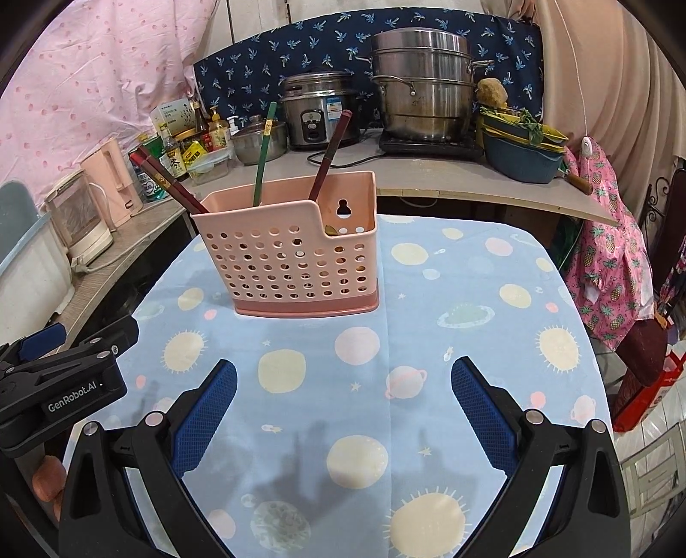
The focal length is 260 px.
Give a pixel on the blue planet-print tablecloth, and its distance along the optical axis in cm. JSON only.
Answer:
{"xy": [428, 343], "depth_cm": 26.7}

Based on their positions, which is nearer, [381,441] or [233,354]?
[381,441]

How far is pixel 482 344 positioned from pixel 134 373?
43.2 centimetres

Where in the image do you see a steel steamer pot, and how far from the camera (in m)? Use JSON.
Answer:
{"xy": [424, 90], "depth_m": 0.487}

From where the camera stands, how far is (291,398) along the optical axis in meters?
0.237

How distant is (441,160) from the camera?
0.609 metres

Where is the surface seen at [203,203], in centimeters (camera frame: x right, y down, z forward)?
(-15.7, -9.4, 25.4)

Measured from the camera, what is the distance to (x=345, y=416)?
8.65 inches

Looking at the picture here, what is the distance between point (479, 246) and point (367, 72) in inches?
32.93

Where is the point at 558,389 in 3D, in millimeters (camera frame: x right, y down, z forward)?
(227, 108, 199)

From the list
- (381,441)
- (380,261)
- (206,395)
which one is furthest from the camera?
(380,261)

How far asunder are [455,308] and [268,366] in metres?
0.222

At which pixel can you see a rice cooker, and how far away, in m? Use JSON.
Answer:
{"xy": [321, 111], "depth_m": 0.655}

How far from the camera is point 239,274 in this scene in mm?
281

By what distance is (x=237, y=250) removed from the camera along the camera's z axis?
25.5 centimetres

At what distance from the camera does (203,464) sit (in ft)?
0.607

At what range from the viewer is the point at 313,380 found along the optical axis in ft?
0.819

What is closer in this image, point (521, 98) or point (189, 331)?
point (189, 331)

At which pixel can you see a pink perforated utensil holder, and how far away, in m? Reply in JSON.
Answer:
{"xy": [287, 262], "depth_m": 0.260}

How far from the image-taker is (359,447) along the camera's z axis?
0.650 ft

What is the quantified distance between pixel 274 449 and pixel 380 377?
0.399 feet
